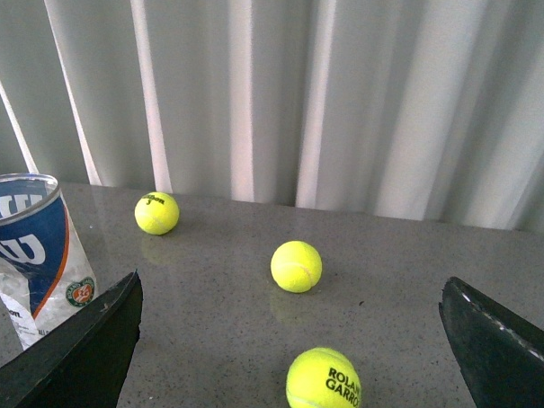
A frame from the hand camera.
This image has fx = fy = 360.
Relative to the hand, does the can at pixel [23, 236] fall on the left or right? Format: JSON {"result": "left"}
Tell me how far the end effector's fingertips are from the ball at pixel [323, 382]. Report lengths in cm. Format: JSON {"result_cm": 24.1}
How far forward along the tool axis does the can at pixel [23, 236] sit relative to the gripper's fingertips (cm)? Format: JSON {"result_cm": 14.0}
